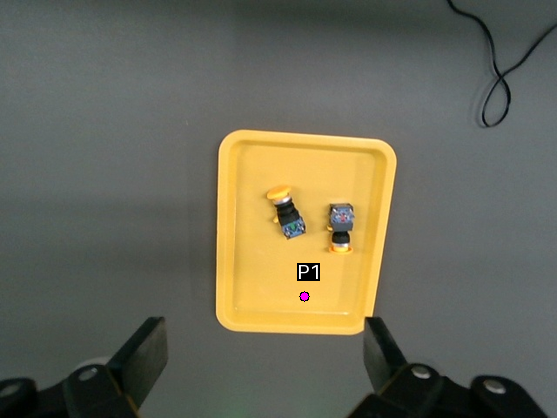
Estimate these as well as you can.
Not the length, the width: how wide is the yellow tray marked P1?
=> In reality, the yellow tray marked P1 is 26.8 centimeters wide.
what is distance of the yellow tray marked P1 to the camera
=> The camera is separated from the yellow tray marked P1 by 59.2 centimeters.
